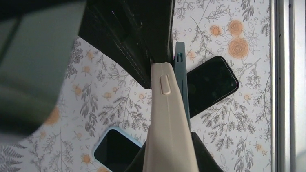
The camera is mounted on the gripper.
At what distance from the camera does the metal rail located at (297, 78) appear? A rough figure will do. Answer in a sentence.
The depth is 33 centimeters.
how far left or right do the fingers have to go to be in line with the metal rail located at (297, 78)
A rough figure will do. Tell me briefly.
About 24 centimeters to the right.
